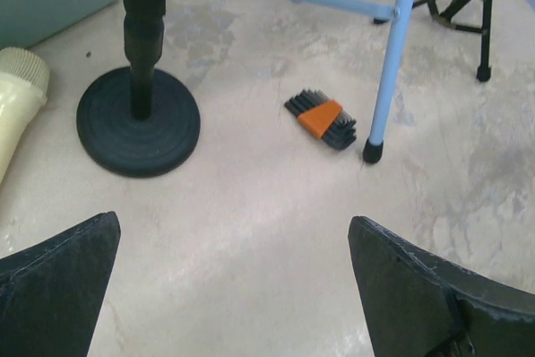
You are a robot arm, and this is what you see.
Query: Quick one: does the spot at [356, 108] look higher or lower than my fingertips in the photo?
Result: higher
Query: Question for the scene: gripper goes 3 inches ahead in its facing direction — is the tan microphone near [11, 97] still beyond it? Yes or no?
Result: yes
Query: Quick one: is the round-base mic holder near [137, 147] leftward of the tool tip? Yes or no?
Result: yes
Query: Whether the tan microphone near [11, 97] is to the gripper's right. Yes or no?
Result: no
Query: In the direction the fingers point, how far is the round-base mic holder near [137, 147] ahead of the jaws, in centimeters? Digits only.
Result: 15
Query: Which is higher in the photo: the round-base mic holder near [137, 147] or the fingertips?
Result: the round-base mic holder near [137, 147]
